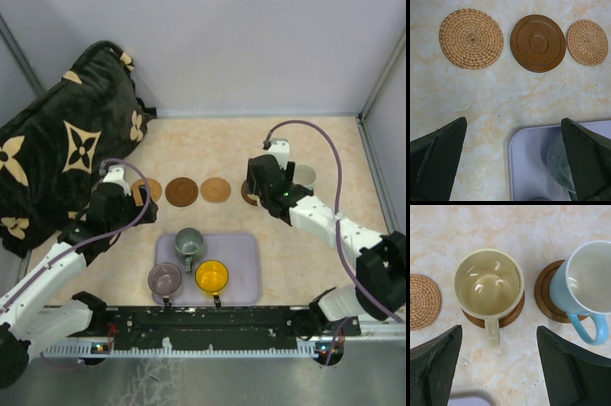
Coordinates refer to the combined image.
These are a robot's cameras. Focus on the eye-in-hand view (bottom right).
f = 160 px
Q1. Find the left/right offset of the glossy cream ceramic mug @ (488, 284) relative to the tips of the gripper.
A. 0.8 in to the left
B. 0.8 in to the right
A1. A.

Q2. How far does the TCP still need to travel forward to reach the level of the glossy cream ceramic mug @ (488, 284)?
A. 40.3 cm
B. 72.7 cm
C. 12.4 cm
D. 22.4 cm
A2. C.

